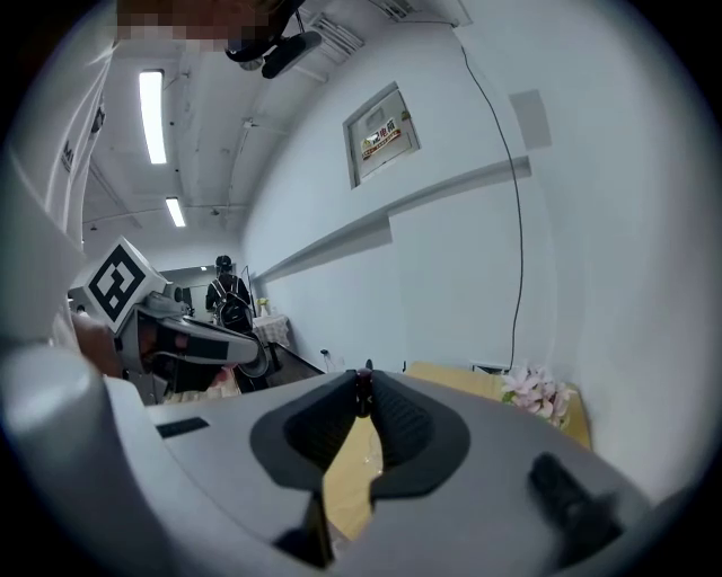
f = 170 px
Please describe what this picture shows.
The picture shows a fisheye view from a gripper with dark jaws in a white-walled room, with a marker-bearing device on the left, pale pink flowers on the right, and a person wearing a backpack in the background.
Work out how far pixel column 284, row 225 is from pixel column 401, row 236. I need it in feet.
~4.7 feet
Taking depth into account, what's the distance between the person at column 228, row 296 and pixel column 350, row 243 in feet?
~4.2 feet
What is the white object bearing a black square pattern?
It is a cube-shaped visual marker attached to a hand-held device.
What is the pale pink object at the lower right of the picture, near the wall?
It is a cluster of flowers.
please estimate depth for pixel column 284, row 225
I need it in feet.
~5.6 feet
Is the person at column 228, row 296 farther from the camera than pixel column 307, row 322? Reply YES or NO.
NO
